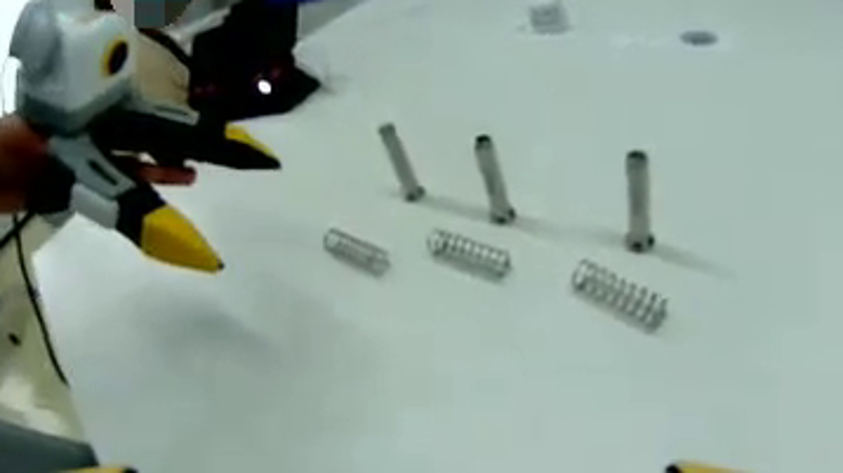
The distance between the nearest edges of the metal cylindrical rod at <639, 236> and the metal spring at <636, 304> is 28 millimetres.
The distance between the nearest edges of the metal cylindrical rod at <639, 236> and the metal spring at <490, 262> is 66 millimetres.
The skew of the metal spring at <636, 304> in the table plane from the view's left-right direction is 49 degrees.
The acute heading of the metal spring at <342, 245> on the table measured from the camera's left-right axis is 41 degrees.
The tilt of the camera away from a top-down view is 52 degrees.
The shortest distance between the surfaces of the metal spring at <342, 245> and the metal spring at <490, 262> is 27 millimetres.
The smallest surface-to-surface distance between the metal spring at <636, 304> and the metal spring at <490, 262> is 37 millimetres.
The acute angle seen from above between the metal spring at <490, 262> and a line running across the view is 41 degrees.
